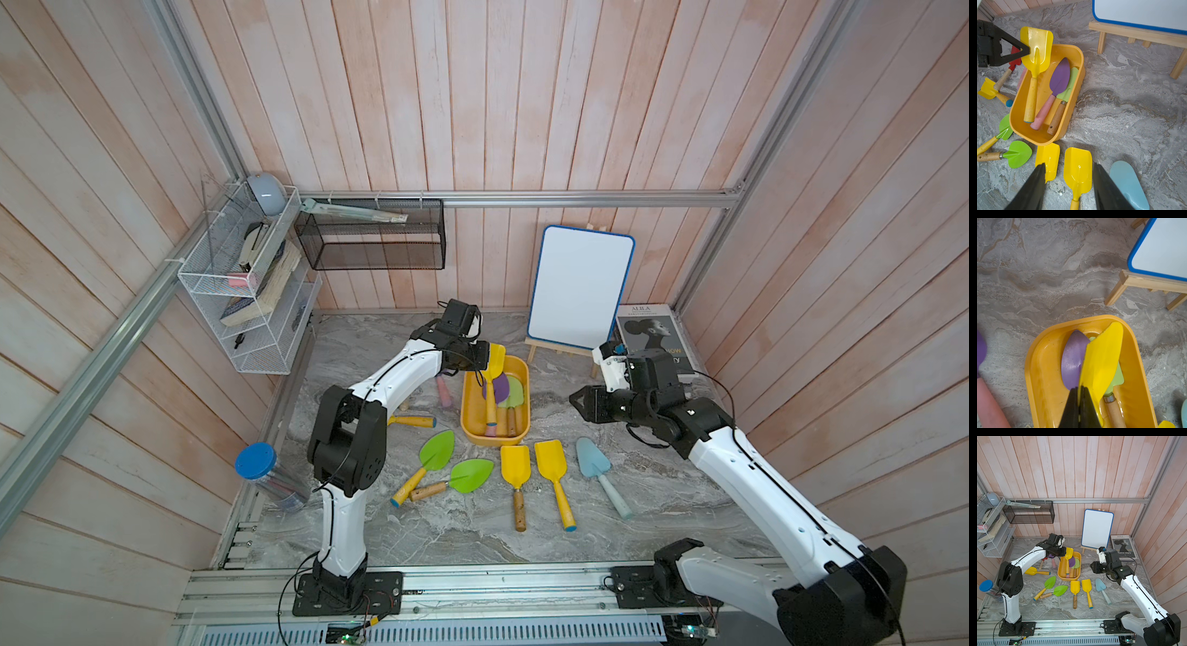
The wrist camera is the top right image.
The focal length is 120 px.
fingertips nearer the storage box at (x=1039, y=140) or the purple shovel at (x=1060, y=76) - The storage box
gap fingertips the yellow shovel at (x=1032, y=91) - 22.1 cm
